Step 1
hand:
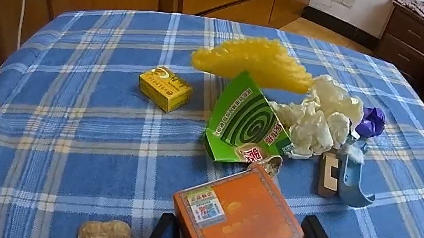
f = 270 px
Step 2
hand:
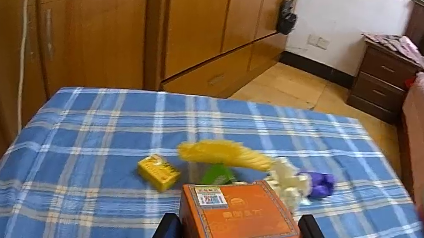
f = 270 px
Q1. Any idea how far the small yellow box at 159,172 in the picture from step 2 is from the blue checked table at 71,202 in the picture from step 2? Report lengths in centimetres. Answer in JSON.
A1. {"result_cm": 10.2}

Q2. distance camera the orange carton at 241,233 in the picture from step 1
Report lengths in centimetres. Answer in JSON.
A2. {"result_cm": 10.3}

